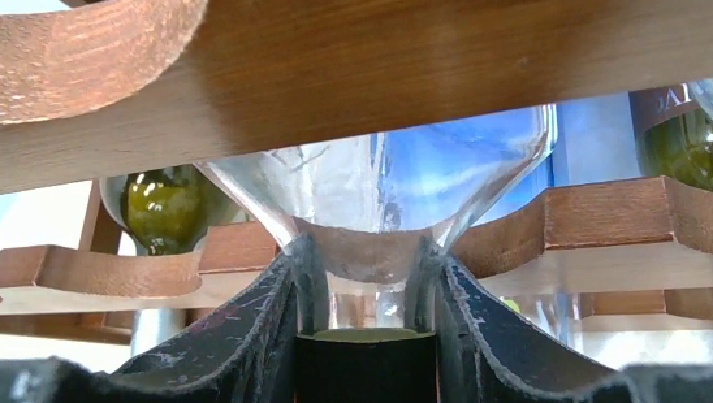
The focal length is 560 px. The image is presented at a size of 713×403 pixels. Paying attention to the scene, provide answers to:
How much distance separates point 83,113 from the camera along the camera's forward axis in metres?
0.06

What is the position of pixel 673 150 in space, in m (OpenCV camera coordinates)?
(0.119, -0.019, 0.203)

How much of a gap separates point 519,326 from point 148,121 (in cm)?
6.3

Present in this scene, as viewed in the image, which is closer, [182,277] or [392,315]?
[392,315]

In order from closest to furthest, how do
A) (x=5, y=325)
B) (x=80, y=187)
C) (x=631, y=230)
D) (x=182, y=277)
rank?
(x=631, y=230) < (x=182, y=277) < (x=5, y=325) < (x=80, y=187)

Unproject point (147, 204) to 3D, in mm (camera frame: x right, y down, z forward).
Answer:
(-114, 1, 317)

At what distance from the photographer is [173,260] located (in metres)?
0.19

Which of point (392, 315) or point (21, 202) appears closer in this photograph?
point (392, 315)

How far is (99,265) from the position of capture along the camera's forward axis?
0.654 ft

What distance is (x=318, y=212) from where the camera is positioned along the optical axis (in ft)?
0.37

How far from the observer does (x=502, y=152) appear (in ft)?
0.38

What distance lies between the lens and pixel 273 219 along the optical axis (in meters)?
0.12

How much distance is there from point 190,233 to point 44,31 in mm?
268

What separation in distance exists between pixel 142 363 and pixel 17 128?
0.108ft

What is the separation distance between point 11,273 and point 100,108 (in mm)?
168

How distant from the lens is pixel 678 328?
22.8 centimetres

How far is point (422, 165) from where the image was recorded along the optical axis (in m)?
0.11

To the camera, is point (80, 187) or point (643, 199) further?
point (80, 187)

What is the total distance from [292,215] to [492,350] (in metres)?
0.05

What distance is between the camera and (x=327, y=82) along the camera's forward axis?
55mm

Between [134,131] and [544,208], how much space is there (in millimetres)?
88

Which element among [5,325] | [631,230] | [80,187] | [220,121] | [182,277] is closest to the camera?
[220,121]

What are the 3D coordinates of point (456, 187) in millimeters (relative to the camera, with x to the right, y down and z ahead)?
(21, -3, 114)
